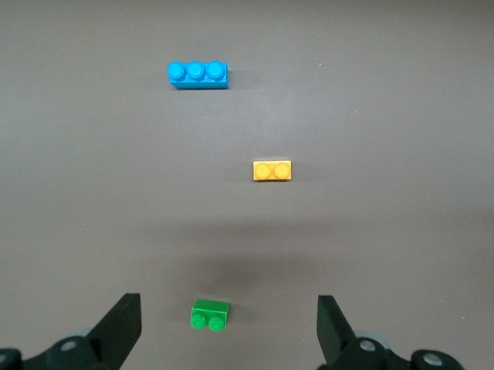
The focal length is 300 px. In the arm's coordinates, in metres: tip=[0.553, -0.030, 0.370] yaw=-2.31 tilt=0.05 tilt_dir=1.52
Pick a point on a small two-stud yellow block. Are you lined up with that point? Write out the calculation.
Small two-stud yellow block: pixel (268, 169)
Spot straight below the gripper: (251, 197)
Error right in the picture ≈ 0.029 m
Error up in the picture ≈ 0.052 m
Picture right, in the arm's axes = (cos(yaw), sin(yaw)) = (cos(-2.31), sin(-2.31)) = (-0.674, -0.739)
Picture up, in the arm's axes = (-sin(yaw), cos(yaw)) = (0.739, -0.674)
Move = error right × picture right + error up × picture up = 0.029 × (-0.674, -0.739) + 0.052 × (0.739, -0.674) = (0.019, -0.056) m
New position = tip + move = (0.553, -0.030) + (0.019, -0.056) = (0.572, -0.086) m
Length of the move = √(0.019² + (-0.056)²) = 0.059 m
Lined up (within 0.02 m)? 0.059 ≥ 0.02, so no
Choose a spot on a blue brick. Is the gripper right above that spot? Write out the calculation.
Blue brick: pixel (194, 75)
Spot straight below the gripper: (251, 197)
Error right in the picture ≈ -0.086 m
Error up in the picture ≈ 0.207 m
Picture right, in the arm's axes = (cos(yaw), sin(yaw)) = (cos(-2.31), sin(-2.31)) = (-0.674, -0.739)
Picture up, in the arm's axes = (-sin(yaw), cos(yaw)) = (0.739, -0.674)
Move = error right × picture right + error up × picture up = -0.086 × (-0.674, -0.739) + 0.207 × (0.739, -0.674) = (0.211, -0.076) m
New position = tip + move = (0.553, -0.030) + (0.211, -0.076) = (0.764, -0.106) m
Length of the move = √(0.211² + (-0.076)²) = 0.224 m
Lined up (within 0.02 m)? 0.224 ≥ 0.02, so no
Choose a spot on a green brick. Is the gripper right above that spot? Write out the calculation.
Green brick: pixel (208, 312)
Spot straight below the gripper: (251, 197)
Error right in the picture ≈ -0.078 m
Error up in the picture ≈ -0.196 m
Picture right, in the arm's axes = (cos(yaw), sin(yaw)) = (cos(-2.31), sin(-2.31)) = (-0.674, -0.739)
Picture up, in the arm's axes = (-sin(yaw), cos(yaw)) = (0.739, -0.674)
Move = error right × picture right + error up × picture up = -0.078 × (-0.674, -0.739) + (-0.196) × (0.739, -0.674) = (-0.092, 0.190) m
New position = tip + move = (0.553, -0.030) + (-0.092, 0.190) = (0.461, 0.160) m
Length of the move = √((-0.092)² + 0.190²) = 0.211 m
Lined up (within 0.02 m)? 0.211 ≥ 0.02, so no
